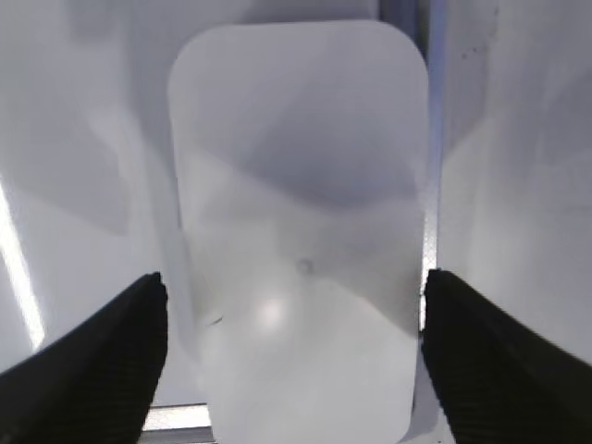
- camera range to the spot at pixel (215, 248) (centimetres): 12.6
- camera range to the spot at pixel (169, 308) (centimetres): 16.8
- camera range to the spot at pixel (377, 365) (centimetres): 14.0
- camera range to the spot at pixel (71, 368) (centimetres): 7.6
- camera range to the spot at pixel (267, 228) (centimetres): 12.4
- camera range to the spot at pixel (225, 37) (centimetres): 11.4
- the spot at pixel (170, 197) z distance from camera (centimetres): 15.2
